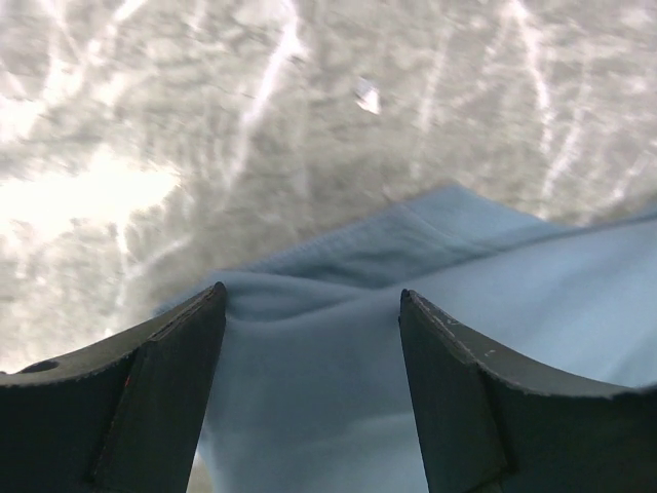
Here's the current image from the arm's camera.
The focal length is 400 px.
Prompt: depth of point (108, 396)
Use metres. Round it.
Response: I'd estimate 0.07 metres.

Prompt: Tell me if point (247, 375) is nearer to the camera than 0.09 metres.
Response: no

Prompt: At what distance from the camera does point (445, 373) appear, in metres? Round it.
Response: Roughly 0.09 metres.

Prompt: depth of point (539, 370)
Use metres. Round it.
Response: Around 0.08 metres.

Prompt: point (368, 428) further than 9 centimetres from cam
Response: yes

